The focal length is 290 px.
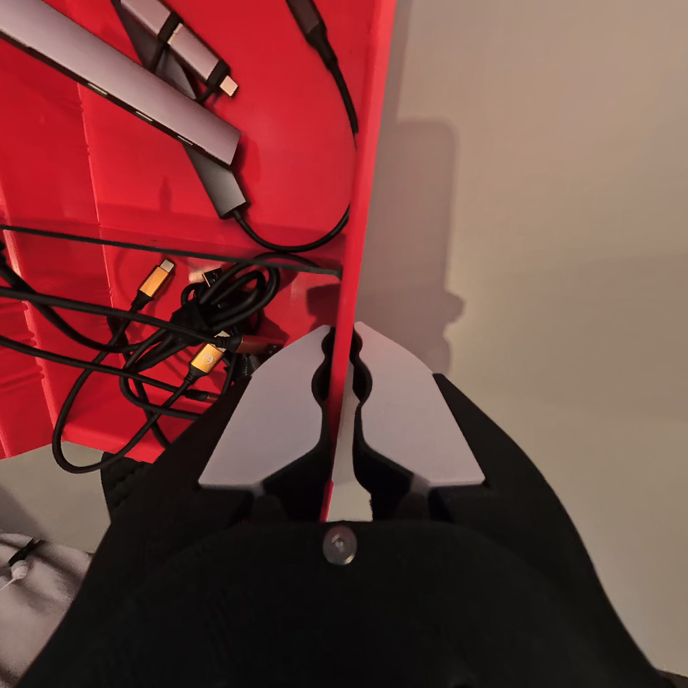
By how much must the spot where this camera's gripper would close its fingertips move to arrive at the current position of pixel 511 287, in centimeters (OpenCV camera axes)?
(10.0, -2.6, 2.5)

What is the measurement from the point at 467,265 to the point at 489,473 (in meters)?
0.136

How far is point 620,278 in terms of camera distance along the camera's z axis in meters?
0.158

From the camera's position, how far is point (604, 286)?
0.528 ft

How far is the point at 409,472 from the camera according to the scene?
66mm

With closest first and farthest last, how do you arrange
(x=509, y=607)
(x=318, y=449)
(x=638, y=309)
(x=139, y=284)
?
(x=509, y=607) → (x=318, y=449) → (x=638, y=309) → (x=139, y=284)

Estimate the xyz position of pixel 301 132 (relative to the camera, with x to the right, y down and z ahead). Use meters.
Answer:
(-0.024, -0.119, 0.162)

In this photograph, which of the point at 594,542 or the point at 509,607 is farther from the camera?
the point at 594,542

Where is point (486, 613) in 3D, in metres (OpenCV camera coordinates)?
(0.021, 0.040, 0.043)

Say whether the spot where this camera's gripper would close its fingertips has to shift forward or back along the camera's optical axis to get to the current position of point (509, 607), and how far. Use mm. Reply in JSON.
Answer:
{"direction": "back", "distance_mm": 102}

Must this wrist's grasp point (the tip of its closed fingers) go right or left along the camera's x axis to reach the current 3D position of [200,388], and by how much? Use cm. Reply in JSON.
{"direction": "left", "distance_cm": 11.1}

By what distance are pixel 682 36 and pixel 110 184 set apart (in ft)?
1.020

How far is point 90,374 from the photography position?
216mm

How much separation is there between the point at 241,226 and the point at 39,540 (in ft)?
1.634

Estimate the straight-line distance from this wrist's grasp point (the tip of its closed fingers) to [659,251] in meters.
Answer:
0.172

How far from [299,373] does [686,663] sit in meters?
0.437

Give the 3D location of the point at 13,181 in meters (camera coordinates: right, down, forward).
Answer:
(-0.180, -0.089, 0.157)

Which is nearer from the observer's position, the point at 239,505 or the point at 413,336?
the point at 239,505

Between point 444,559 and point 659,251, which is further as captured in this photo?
point 659,251

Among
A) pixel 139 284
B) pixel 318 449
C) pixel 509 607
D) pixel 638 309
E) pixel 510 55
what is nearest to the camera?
pixel 509 607

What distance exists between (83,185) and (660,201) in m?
0.333

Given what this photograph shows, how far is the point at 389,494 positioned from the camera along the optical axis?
7.1 cm

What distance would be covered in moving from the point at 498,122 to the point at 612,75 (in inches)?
1.94

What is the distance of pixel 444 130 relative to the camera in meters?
0.153

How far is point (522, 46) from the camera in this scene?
13.7cm

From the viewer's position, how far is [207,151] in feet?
0.506

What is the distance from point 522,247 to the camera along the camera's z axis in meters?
0.163
